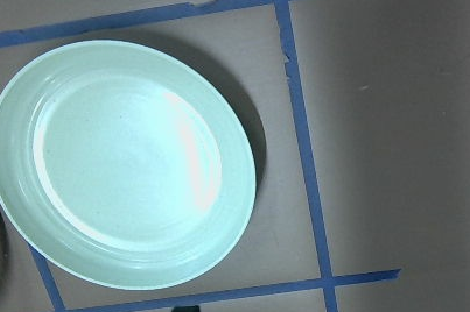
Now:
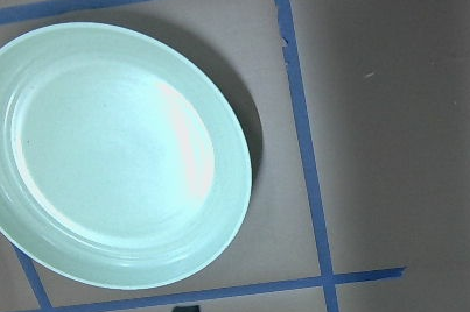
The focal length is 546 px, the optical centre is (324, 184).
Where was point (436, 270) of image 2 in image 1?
[430, 272]
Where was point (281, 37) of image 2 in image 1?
[283, 54]
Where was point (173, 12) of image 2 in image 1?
[184, 31]
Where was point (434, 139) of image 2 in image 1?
[425, 147]
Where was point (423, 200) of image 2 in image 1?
[416, 205]
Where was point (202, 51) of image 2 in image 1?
[210, 67]
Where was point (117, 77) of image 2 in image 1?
[132, 90]
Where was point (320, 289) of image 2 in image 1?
[319, 291]
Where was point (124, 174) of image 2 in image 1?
[137, 180]
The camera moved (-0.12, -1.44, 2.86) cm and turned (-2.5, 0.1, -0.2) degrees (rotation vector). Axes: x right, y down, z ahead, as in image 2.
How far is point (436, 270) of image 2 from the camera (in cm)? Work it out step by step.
In image 1: (430, 272)
Lens distortion: small
Without the rotation = (430, 272) rotated by (2.5, -0.1, 0.2) degrees = (428, 248)
Disparity in y = 248 - 270 = -22 px
Pixels from centre = 248 - 184 = 64 px
Depth = (focal length * move down - pixels from centre * move ahead) / disparity = (546 * (-1.44) - 64 * 2.86) / (-22) = (-786.24 - 183.04) / (-22) = -969.28 / (-22) = 44.1 cm
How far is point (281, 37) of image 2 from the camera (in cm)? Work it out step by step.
In image 1: (283, 54)
Lens distortion: small
Without the rotation = (283, 54) rotated by (2.5, -0.1, 0.2) degrees = (282, 28)
Disparity in y = 28 - 37 = -9 px, too small to triangulate
Depth by eye ≈ 35.7 cm
